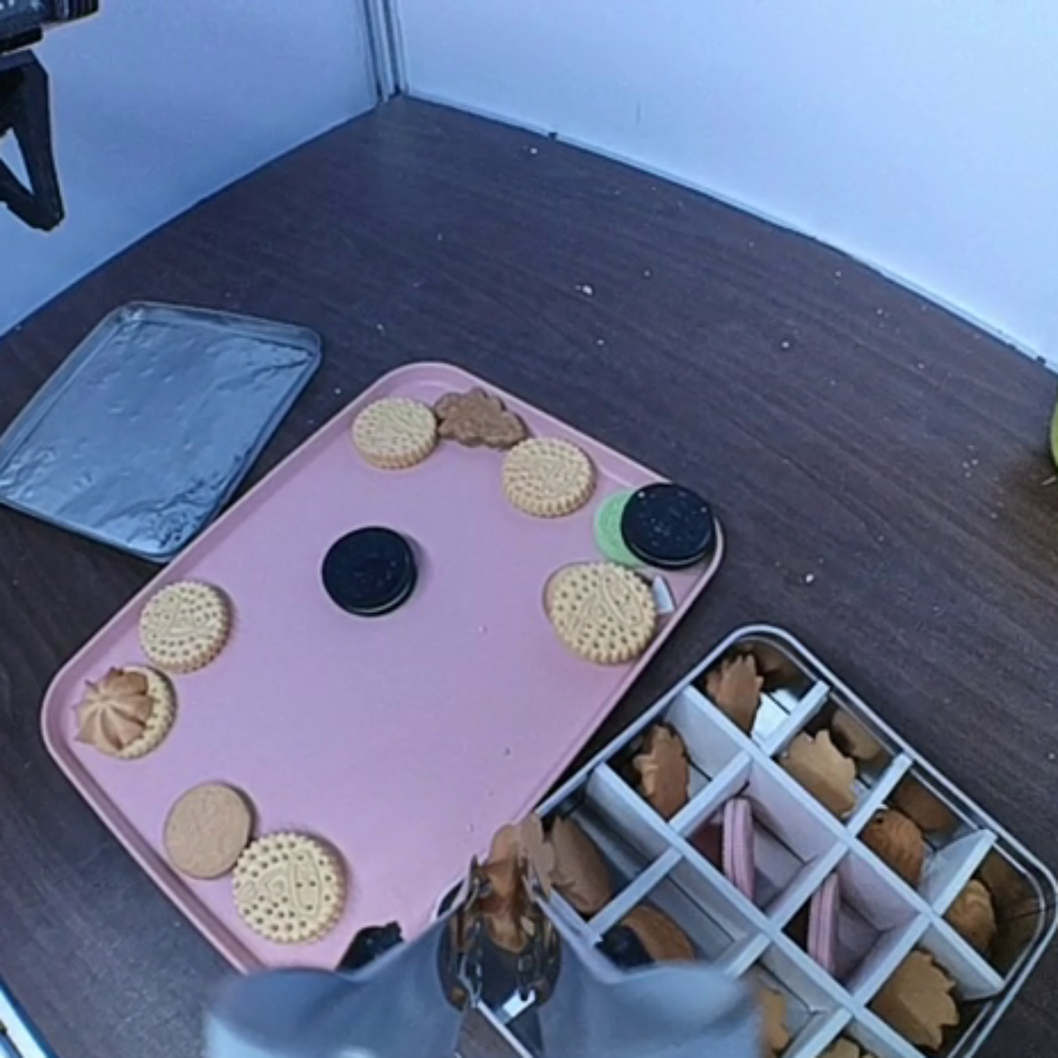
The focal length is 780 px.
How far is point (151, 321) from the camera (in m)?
0.514
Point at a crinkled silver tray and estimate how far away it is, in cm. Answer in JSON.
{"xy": [151, 421], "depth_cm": 45.7}
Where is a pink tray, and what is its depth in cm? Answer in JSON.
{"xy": [391, 736], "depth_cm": 33.3}
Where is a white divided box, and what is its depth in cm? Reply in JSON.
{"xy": [803, 844], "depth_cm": 26.5}
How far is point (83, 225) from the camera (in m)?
0.593
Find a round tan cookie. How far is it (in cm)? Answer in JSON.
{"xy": [549, 478], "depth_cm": 39.7}
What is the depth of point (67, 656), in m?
0.366
